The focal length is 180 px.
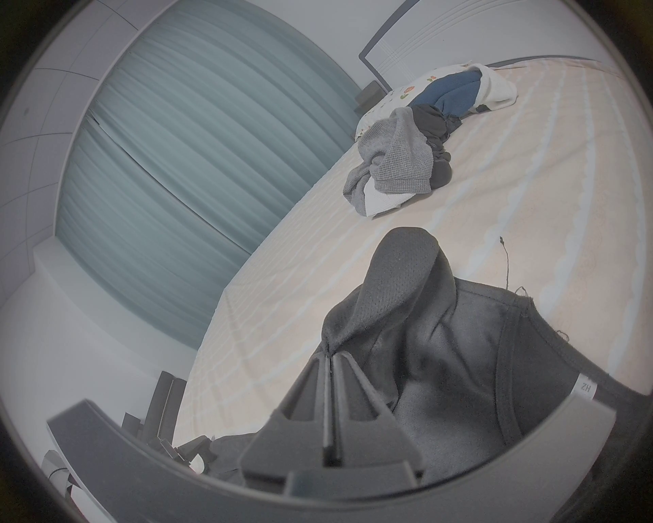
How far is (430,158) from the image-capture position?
0.21 m

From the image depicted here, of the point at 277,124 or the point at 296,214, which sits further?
the point at 277,124

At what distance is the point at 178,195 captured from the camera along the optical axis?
43.39 inches

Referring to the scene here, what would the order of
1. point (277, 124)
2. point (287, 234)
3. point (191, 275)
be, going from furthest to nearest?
1. point (191, 275)
2. point (277, 124)
3. point (287, 234)

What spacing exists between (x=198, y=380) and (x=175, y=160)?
58.74 inches

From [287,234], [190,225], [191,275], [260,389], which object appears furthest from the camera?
[191,275]

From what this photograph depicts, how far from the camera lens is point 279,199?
4.475ft

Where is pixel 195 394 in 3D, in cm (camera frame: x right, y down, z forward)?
(-47.5, 48.5, 45.2)

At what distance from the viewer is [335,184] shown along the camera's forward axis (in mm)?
690

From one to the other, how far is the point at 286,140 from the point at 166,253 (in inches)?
57.12

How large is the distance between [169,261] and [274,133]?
1.46 metres

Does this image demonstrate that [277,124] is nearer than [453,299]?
No

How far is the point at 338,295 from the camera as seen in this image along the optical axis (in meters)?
0.26

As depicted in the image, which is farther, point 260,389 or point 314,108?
point 314,108

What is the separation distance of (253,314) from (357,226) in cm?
37.4

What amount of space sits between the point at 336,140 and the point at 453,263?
1.53m

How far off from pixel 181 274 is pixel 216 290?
38.0 cm

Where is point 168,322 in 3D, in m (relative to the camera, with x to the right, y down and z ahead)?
(-1.849, 0.717, 1.577)

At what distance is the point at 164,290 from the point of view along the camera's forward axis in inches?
55.75

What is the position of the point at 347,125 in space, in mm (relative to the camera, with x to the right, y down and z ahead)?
(181, -1159, 1277)

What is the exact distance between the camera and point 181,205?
1155 mm

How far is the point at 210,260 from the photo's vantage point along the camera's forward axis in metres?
1.42

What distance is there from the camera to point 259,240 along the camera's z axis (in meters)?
1.46
